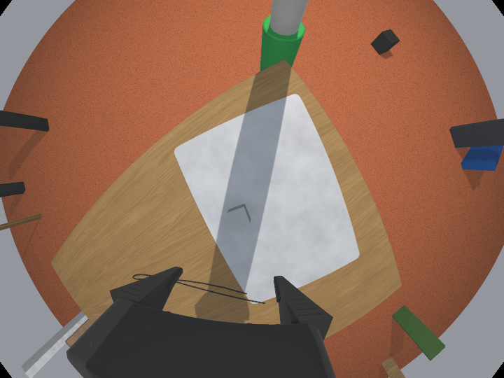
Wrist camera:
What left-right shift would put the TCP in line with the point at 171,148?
14.2 centimeters to the left

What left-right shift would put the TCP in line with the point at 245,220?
0.3 centimeters to the right

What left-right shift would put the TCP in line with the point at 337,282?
20.7 centimeters to the right

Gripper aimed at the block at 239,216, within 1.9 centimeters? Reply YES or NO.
YES

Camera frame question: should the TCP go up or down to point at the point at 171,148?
up

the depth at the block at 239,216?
31.5 centimeters

